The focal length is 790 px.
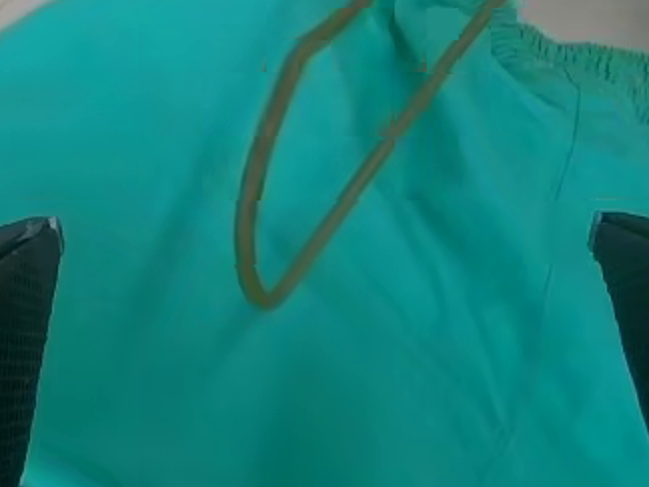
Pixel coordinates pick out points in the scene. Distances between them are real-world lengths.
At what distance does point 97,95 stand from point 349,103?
0.255ft

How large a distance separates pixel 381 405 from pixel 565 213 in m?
0.083

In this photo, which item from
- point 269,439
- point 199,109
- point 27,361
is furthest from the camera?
point 199,109

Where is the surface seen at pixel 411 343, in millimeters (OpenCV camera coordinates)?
(22, 25, 205)

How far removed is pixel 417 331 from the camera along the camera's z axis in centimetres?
20.8

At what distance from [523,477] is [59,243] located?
0.439 ft

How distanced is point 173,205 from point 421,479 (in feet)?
0.307

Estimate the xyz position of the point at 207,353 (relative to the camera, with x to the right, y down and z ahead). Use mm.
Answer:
(-28, 26, 188)

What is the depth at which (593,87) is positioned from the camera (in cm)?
26.5

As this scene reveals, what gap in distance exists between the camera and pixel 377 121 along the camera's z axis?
24.8cm

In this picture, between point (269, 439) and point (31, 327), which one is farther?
point (269, 439)

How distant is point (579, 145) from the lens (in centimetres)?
24.8

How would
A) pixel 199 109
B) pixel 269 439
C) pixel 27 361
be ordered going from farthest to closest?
pixel 199 109 > pixel 269 439 > pixel 27 361

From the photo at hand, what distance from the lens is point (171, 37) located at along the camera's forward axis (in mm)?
243

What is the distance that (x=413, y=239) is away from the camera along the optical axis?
0.225m

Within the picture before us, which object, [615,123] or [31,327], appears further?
[615,123]

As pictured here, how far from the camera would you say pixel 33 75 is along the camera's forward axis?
0.751ft

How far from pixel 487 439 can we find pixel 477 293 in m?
0.039

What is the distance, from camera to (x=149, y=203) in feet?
0.696

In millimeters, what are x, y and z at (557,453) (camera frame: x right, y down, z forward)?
(56, 51, 201)

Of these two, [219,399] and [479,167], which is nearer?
[219,399]

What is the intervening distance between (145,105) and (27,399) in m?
0.153

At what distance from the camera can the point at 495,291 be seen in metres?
0.217
